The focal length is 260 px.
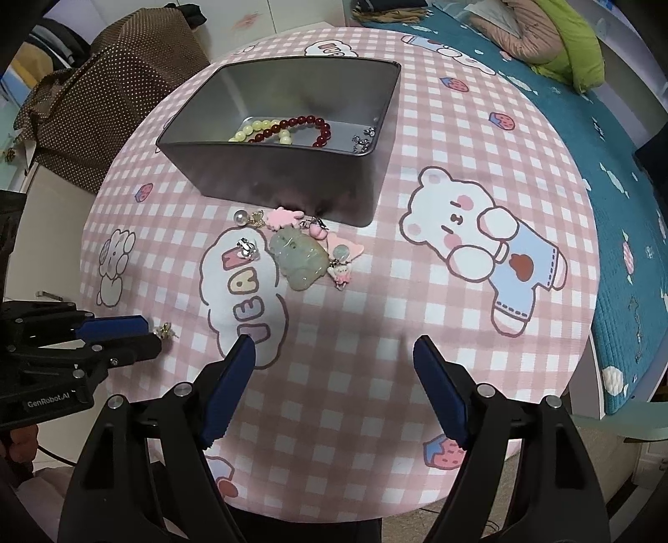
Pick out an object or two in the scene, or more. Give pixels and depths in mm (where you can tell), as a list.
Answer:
- brown dotted cloth (109, 87)
- teal bed (605, 176)
- green jade pendant (299, 259): 158 mm
- pink flower charm (282, 217): 165 mm
- grey metal tin (284, 183): 138 mm
- pale yellow bead bracelet (259, 127)

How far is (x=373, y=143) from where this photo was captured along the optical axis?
100 millimetres

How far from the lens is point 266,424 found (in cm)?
13.5

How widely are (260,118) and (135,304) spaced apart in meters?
0.20

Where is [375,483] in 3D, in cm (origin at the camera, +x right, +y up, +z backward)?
(2.6, -12.8, -11.6)

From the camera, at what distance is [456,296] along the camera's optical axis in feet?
0.47

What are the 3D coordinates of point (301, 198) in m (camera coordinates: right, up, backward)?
(-0.019, 0.044, -0.150)

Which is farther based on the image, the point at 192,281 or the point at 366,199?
the point at 192,281

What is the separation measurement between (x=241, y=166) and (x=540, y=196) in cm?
22.2

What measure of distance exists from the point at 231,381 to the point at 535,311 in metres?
0.18

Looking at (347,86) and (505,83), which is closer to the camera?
(347,86)

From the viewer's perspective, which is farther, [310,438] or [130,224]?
[130,224]

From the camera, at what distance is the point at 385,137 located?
120 millimetres

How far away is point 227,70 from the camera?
5.84 inches

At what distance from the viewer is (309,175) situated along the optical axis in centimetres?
12.3

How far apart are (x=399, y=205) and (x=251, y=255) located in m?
0.10

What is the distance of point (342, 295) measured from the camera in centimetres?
15.2

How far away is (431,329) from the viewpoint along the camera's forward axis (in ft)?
0.46
